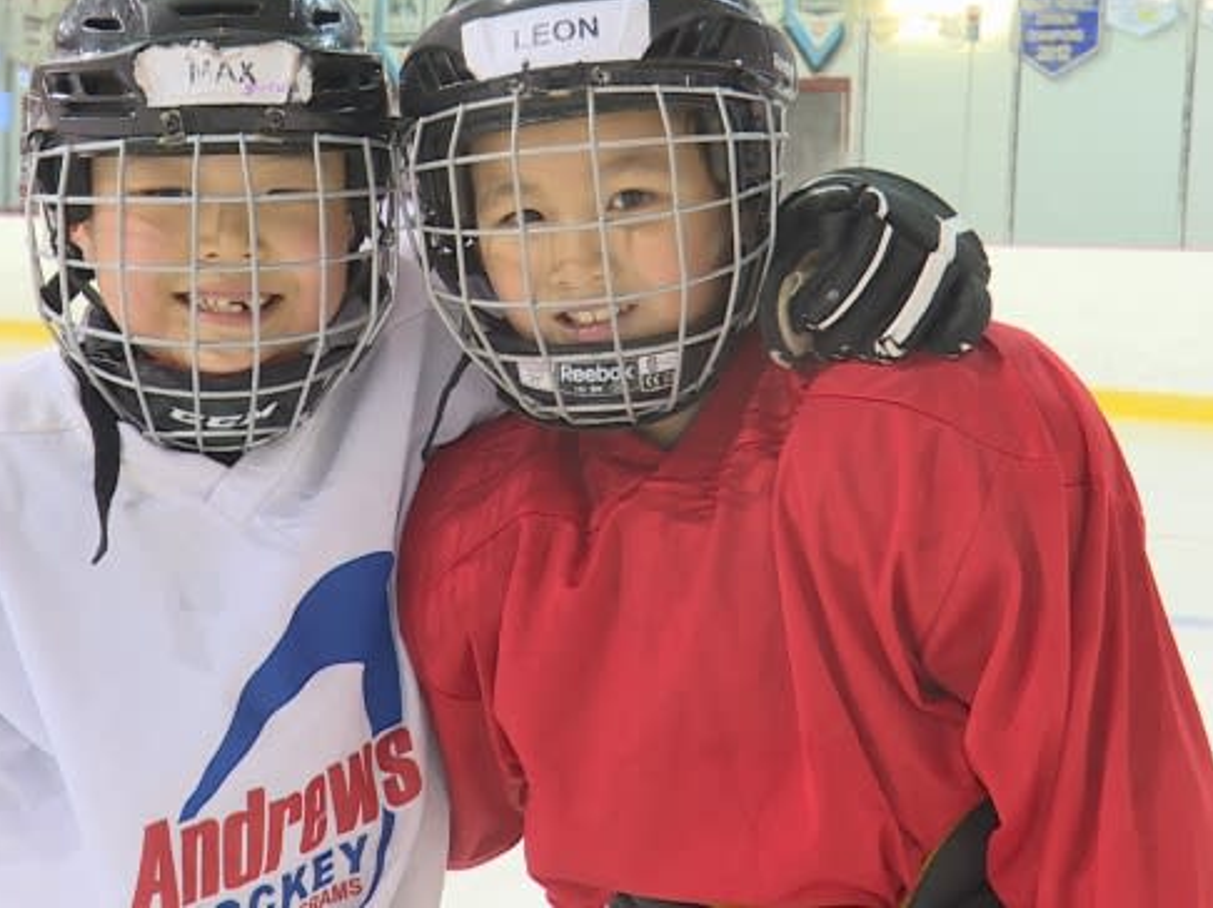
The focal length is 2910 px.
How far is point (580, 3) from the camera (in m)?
1.766
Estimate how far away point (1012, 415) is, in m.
1.646
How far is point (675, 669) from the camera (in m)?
1.750
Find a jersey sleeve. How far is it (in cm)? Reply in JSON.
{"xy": [457, 672], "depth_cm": 189.0}
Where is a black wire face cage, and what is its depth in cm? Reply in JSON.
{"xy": [600, 235], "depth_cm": 174.0}
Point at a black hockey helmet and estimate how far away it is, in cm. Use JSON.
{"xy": [203, 106], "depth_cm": 181.6}
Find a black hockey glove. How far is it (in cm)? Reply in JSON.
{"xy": [872, 273], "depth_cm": 167.1}
